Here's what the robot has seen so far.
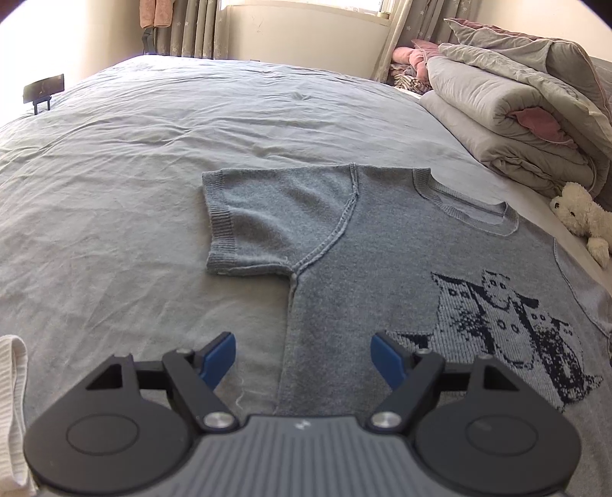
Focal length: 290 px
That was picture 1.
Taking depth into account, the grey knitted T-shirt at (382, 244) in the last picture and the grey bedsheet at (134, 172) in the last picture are 11.8 inches apart.
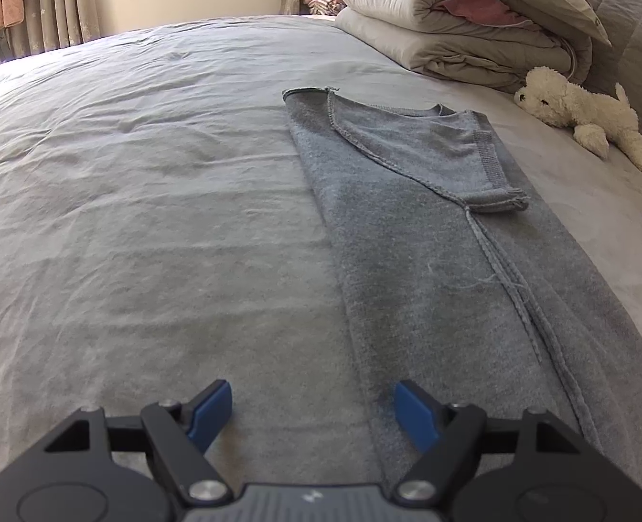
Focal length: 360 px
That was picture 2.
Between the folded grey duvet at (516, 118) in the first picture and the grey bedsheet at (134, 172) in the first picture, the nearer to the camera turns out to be the grey bedsheet.
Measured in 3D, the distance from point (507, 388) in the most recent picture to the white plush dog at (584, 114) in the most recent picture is 24.0 inches.
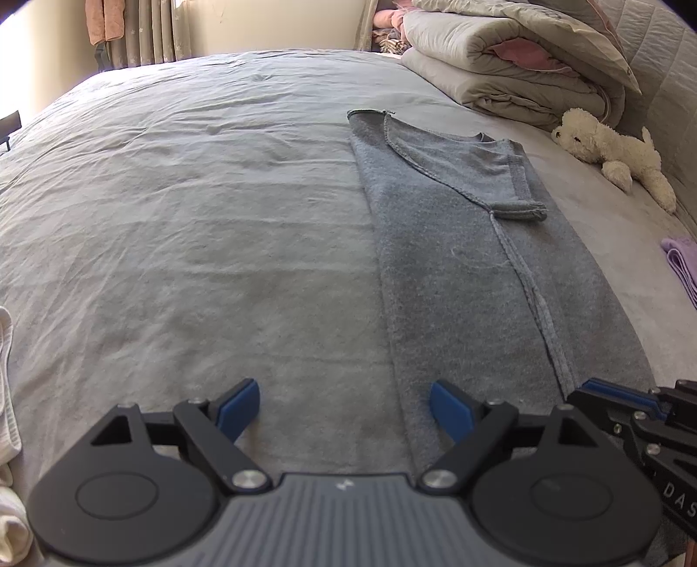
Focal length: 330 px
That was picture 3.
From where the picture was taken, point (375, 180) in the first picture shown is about 13.5 inches away.
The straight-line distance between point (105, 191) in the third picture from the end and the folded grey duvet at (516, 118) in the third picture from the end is 31.8 inches.
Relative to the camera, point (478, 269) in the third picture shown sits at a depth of 8.4 inches.
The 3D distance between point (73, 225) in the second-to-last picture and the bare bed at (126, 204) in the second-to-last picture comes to 1.9 inches.
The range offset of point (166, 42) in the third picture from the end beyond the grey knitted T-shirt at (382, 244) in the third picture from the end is 54.6 inches.
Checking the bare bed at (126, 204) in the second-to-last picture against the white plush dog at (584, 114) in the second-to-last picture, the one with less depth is the bare bed.
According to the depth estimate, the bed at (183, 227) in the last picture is 9.3 inches from the camera.
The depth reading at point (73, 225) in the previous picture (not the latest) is 9.1 inches.
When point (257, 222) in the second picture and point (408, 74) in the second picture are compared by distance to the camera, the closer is point (257, 222) in the second picture.
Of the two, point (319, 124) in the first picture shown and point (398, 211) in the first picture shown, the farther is point (319, 124) in the first picture shown.
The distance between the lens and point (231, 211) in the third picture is 10.0 inches.
